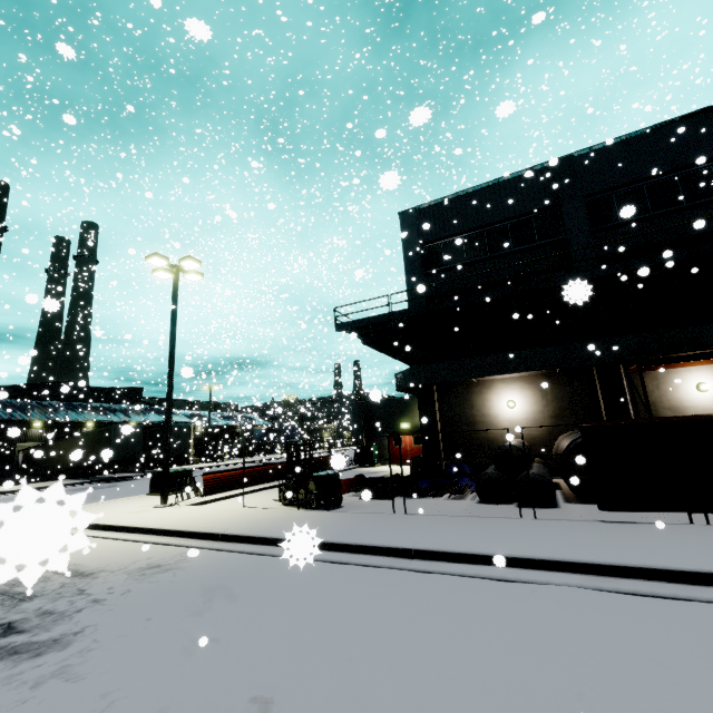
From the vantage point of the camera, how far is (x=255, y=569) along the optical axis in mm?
6934

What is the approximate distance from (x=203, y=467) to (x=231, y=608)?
37512 mm

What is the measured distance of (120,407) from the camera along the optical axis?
44.4 metres

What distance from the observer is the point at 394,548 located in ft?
22.7

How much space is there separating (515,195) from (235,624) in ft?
67.7

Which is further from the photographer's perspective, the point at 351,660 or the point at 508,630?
the point at 508,630

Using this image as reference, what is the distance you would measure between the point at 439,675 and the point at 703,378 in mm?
16628

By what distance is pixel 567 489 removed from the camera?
499 inches

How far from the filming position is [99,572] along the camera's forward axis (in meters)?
7.38

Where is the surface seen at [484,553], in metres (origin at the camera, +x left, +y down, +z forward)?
(-2.23, 3.44, 6.23)

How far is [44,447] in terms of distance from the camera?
33656mm

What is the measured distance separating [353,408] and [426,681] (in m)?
25.7

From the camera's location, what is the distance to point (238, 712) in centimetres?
325

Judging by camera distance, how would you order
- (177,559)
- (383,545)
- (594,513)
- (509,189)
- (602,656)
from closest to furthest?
(602,656), (383,545), (177,559), (594,513), (509,189)

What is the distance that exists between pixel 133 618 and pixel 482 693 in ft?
16.0

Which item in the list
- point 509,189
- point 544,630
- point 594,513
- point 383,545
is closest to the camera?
point 544,630

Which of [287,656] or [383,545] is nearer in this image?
[287,656]

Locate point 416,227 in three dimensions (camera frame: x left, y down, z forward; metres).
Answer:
(-3.42, -7.38, 20.45)

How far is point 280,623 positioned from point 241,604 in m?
1.00

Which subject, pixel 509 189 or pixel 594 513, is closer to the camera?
pixel 594 513

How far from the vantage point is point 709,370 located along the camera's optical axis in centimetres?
1394

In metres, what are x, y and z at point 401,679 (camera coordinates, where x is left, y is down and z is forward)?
(-0.45, 3.22, 3.56)

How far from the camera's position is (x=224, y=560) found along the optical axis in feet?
24.8
